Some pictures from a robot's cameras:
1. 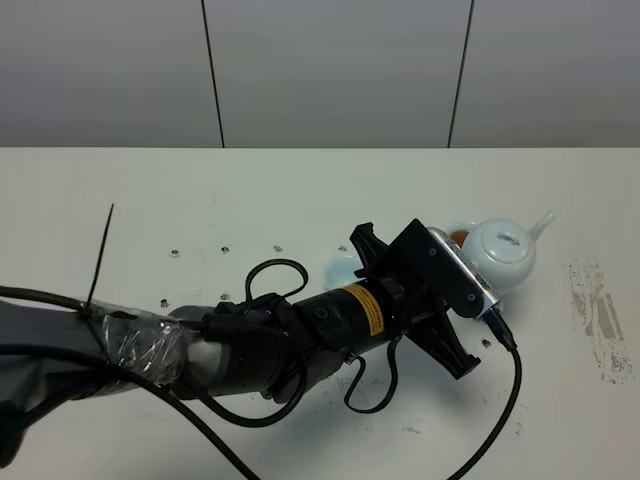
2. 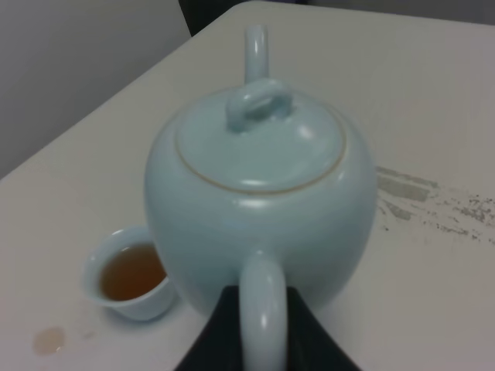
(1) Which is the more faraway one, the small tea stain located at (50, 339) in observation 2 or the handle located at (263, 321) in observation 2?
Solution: small tea stain
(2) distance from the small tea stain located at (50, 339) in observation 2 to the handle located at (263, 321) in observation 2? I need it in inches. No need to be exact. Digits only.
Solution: 10
